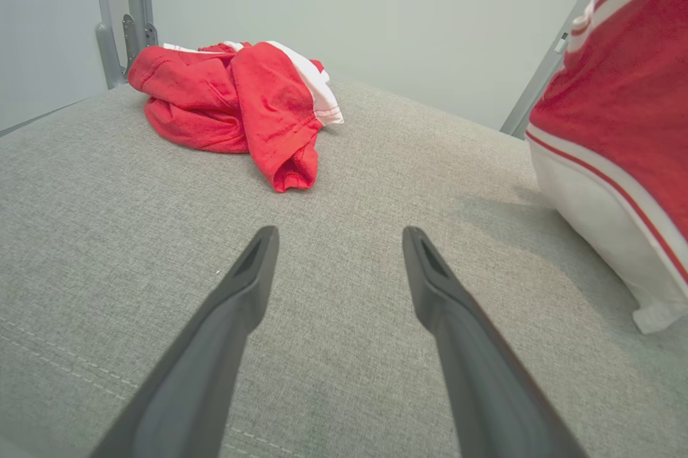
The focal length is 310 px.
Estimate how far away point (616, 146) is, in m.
0.195
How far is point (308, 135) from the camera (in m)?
0.269
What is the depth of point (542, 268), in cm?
23.5
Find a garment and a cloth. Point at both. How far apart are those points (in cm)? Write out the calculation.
Garment: pixel (241, 96), depth ≈ 24.9 cm
Cloth: pixel (634, 113), depth ≈ 18.0 cm
Difference across the image ≈ 25.9 cm
Depth difference = 24.9 - 18.0 = 6.9 cm
Distance = sqrt(difference across the image^2 + depth difference^2) = sqrt(25.9^2 + 6.9^2) = 26.8 cm
